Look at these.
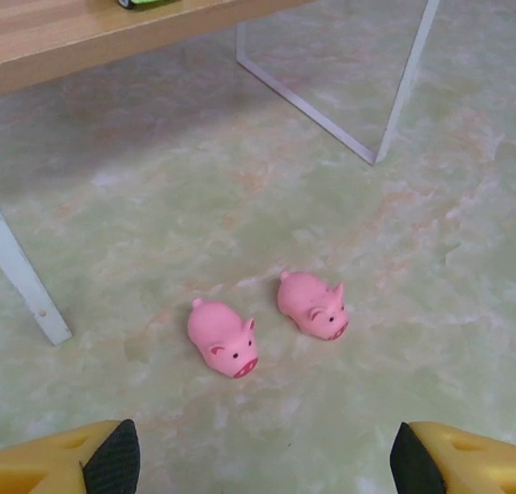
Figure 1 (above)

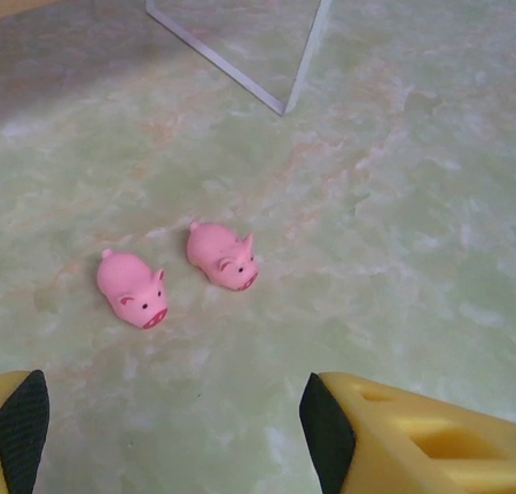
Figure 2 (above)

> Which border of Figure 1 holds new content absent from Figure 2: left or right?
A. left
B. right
A
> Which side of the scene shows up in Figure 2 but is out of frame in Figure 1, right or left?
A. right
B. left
A
